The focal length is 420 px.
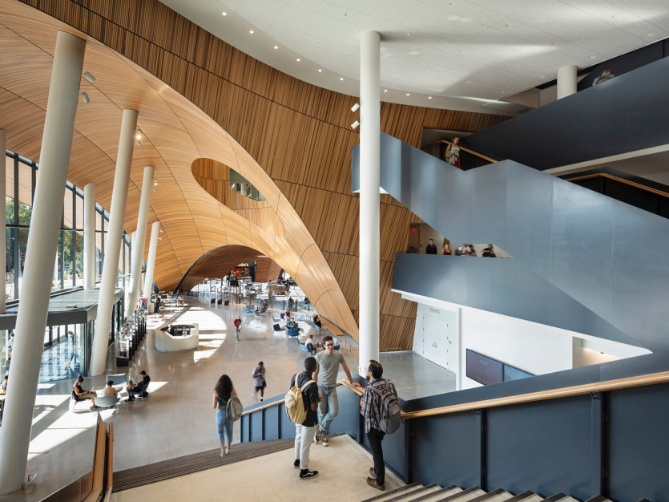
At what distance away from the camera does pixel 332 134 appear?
1214 centimetres

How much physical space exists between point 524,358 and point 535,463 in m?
7.41

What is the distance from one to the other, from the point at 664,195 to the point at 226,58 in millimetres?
9460

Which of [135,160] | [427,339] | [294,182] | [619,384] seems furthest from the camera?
[135,160]

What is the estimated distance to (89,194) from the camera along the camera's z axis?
18586 mm

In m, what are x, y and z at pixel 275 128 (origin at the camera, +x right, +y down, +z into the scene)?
(-1.58, -3.23, 10.99)

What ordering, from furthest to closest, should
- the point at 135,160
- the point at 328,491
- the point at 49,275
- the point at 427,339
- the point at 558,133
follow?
the point at 135,160 → the point at 427,339 → the point at 558,133 → the point at 49,275 → the point at 328,491

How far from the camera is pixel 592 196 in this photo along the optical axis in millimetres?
6017

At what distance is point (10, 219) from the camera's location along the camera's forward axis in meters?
13.3

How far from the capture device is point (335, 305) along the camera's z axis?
15241 mm

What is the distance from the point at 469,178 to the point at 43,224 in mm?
7470

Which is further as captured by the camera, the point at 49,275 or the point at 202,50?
the point at 202,50

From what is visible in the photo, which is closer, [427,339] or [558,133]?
[558,133]

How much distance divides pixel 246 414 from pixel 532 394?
597cm

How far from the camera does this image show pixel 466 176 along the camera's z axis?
8.33 meters

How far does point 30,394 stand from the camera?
6.09 meters

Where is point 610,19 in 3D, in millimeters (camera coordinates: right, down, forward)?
(5039, -4245, 7964)

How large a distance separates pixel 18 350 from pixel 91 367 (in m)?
6.89

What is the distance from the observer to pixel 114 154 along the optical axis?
1637 cm

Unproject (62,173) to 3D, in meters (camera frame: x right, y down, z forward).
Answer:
(-4.42, -1.25, 6.56)

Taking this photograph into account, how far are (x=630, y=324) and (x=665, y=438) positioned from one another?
372 centimetres

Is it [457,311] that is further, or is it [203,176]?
[203,176]

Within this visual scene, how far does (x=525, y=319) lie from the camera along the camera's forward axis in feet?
28.2
